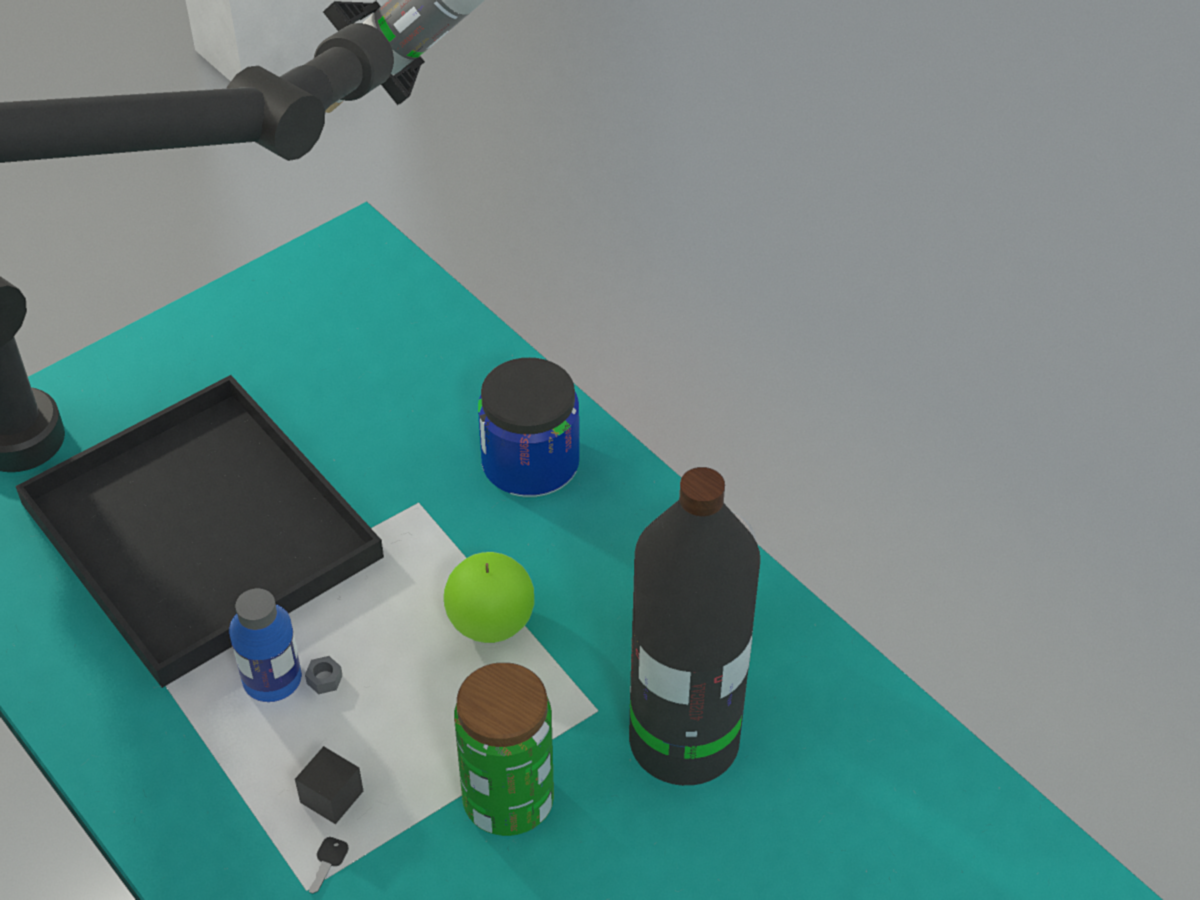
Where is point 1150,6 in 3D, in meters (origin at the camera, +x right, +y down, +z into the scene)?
(1.092, -0.880, 3.647)

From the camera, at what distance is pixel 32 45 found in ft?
11.636

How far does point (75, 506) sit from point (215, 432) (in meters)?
0.140

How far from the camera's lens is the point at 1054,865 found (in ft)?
4.537

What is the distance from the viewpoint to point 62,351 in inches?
118.31

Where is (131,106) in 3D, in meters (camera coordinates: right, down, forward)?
(-0.375, -0.275, 1.471)

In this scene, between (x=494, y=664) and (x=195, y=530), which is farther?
(x=195, y=530)

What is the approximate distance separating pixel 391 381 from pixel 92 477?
0.282 meters

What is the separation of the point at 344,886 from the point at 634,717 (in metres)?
0.250

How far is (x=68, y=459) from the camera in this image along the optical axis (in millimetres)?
1612

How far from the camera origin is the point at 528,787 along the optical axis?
4.419ft

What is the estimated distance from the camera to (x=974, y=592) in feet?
8.825

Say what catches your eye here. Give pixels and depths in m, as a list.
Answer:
- jar (505, 748): 1.305 m
- block (329, 785): 1.385 m

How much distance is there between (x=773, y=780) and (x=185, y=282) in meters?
1.956

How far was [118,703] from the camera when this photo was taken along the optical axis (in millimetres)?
1474

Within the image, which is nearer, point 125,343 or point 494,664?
point 494,664

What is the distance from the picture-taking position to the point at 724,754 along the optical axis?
1413 mm

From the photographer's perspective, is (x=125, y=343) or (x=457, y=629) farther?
(x=125, y=343)
